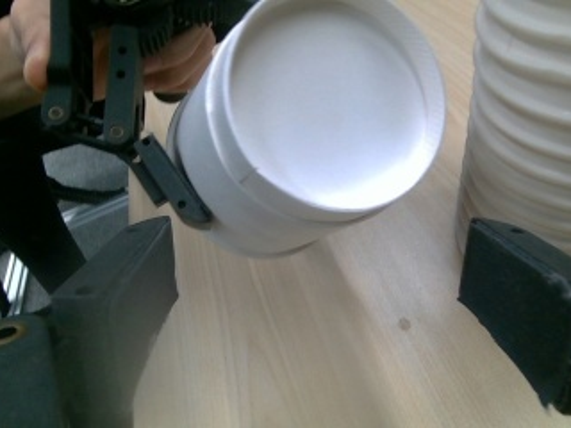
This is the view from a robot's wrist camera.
[INFO] camera depth of point (x=272, y=238): 13 cm
[INFO] camera-to-point (x=245, y=75) distance: 9 cm
[INFO] point (x=409, y=366) / point (x=325, y=391) distance: 4 cm
